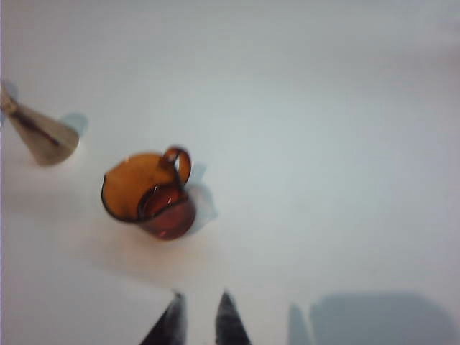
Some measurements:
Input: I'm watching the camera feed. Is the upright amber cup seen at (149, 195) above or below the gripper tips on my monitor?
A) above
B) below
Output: A) above
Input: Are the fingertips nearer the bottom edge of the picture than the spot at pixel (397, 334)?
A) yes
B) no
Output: B) no
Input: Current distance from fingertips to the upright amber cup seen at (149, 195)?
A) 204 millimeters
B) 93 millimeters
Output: A) 204 millimeters
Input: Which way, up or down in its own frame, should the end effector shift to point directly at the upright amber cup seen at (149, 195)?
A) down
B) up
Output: A) down
